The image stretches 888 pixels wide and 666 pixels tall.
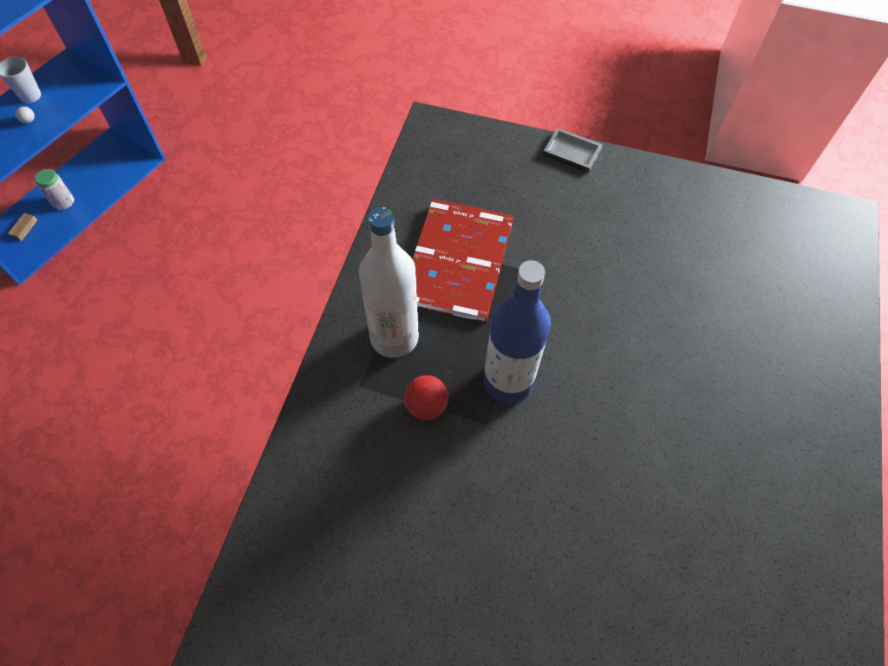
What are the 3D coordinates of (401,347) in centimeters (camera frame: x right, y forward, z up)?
(-6.5, 106.2, -2.2)

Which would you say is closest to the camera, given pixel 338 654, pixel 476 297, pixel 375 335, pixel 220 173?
pixel 338 654

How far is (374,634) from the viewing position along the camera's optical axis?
899 millimetres

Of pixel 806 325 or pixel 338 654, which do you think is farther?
pixel 806 325

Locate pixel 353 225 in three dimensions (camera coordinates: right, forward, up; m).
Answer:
(-0.256, 1.978, 0.305)

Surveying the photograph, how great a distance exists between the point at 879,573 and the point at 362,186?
156.9 cm

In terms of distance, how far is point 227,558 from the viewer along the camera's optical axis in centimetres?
94.2

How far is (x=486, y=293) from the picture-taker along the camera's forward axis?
112.7cm

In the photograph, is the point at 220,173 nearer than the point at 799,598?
No

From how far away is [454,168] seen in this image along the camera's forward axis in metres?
1.27

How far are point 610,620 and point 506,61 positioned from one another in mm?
1883

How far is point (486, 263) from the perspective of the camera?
45.46 inches

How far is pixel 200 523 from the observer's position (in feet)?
5.17

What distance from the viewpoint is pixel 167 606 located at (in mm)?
1492

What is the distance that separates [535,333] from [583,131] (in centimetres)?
145.4

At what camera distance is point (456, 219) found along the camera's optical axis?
3.927 ft

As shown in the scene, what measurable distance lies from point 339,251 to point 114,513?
2.812 ft

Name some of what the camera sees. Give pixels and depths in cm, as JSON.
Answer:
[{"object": "tray", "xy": [572, 150], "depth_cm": 129.3}, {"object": "book", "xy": [460, 258], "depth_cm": 115.8}]
